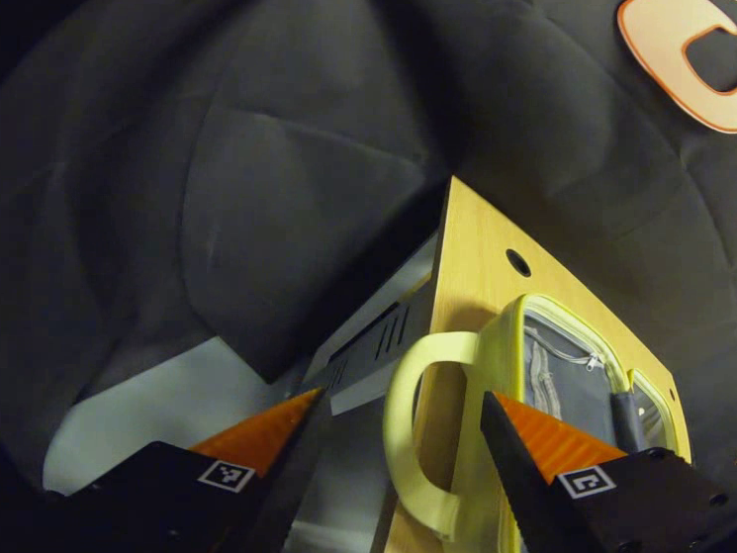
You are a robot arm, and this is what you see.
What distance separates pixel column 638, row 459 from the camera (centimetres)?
5.3 centimetres.
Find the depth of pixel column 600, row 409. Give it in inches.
9.4 inches.
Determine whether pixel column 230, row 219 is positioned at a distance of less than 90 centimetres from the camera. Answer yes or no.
Yes.
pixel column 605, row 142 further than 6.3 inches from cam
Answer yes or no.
Yes.
